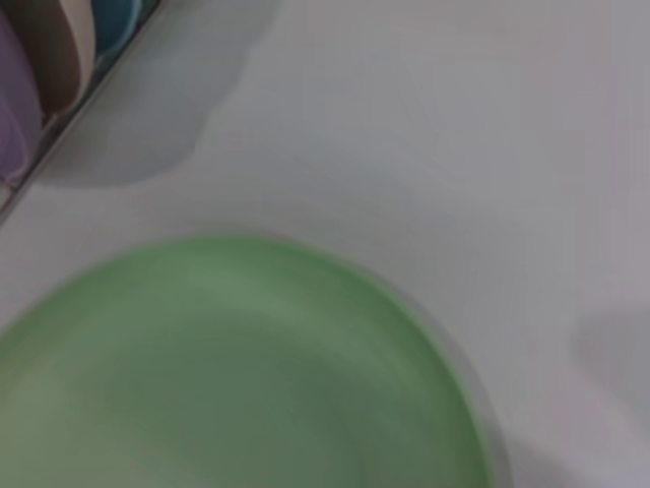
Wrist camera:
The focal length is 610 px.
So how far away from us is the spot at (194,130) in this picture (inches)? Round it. 11 in
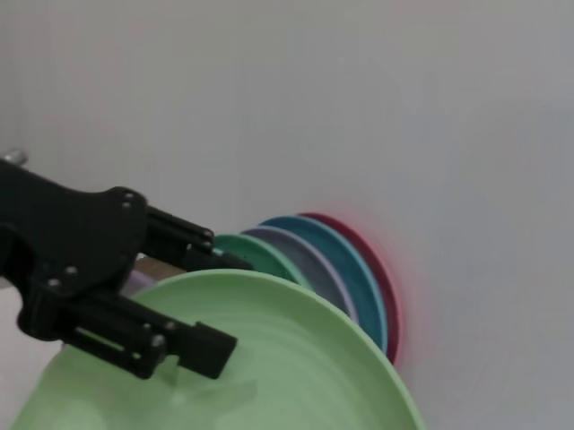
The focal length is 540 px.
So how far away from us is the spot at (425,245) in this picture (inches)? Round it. 18 in
